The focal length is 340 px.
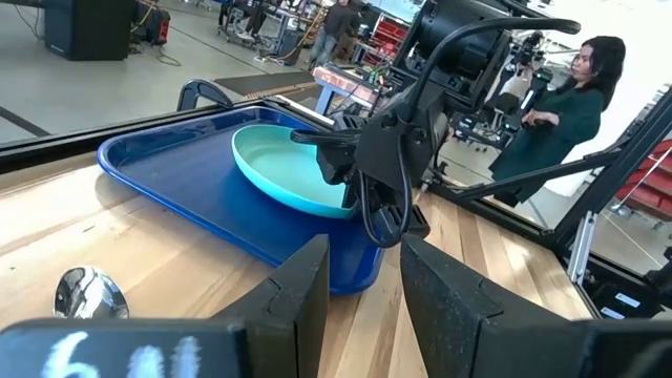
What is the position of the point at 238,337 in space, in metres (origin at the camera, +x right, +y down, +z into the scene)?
(-0.010, 0.015, 0.035)

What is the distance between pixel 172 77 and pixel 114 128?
3.444 metres

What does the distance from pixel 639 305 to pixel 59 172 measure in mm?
1044

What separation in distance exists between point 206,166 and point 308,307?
1.491ft

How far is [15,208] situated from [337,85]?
1.633m

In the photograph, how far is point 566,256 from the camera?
2.372ft

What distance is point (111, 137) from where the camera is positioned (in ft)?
1.407

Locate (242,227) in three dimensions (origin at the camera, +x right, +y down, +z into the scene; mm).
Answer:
(-111, 41, 394)

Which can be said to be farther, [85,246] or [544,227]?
[544,227]

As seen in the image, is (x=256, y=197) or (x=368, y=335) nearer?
(x=368, y=335)

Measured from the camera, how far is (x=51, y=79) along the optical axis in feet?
7.860

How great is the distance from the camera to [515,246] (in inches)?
26.77

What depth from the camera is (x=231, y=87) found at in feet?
12.653

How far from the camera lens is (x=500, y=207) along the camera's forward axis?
79.8 centimetres

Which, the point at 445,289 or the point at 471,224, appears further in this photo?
the point at 471,224

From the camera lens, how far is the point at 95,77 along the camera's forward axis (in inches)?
106.76

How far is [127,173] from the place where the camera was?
39.5 centimetres
